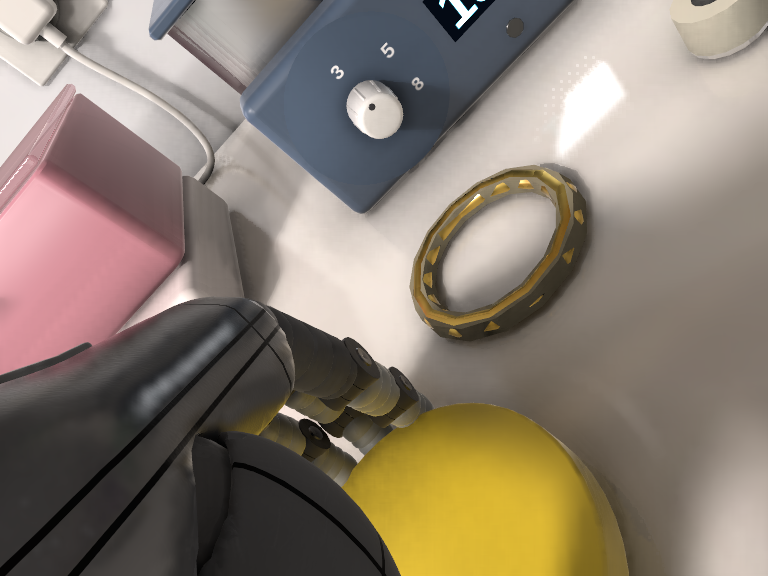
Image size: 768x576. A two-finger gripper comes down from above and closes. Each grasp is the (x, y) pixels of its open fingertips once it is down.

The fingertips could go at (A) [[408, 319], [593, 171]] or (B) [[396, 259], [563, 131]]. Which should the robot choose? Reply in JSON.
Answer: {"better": "A", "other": "slips"}

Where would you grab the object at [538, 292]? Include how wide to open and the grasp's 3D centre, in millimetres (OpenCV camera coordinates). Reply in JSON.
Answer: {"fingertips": [[405, 342], [594, 153]], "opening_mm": 90, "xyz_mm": [38, -12, 212]}

